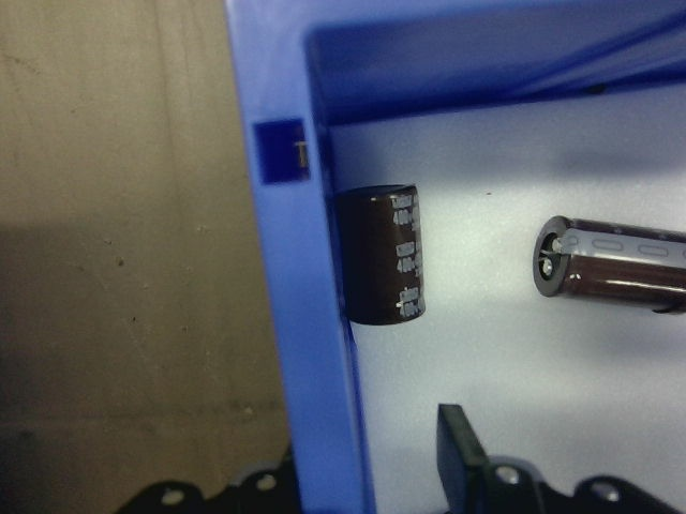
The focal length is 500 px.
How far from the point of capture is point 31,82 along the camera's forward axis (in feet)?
0.67

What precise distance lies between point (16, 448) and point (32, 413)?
21mm

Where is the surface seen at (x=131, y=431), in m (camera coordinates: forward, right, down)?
(0.237, -0.103, 0.084)

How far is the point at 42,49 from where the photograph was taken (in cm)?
20.0

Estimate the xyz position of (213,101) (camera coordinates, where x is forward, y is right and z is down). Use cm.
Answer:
(20.7, -5.6, -6.5)

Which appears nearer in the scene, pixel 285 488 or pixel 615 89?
pixel 285 488

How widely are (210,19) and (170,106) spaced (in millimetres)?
38

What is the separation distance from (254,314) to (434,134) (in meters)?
0.11

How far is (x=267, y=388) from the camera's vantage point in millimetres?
235

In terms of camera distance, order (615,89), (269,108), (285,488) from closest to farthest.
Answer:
(269,108) → (285,488) → (615,89)

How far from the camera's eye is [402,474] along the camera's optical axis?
232 millimetres

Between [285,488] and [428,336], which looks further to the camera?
[428,336]

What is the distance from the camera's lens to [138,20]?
199mm

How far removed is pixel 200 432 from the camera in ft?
0.78

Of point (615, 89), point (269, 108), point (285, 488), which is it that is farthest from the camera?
point (615, 89)

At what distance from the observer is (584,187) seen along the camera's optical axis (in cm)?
20.9

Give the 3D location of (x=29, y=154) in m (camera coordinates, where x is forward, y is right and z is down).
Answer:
(0.209, -0.134, -0.043)

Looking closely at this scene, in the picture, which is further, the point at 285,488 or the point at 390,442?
the point at 390,442

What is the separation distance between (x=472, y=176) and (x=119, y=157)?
0.489 ft

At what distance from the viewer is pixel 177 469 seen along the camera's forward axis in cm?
24.2

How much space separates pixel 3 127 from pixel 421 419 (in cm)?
22.1

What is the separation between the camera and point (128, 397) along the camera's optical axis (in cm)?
23.4

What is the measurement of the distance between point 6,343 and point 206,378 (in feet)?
0.30
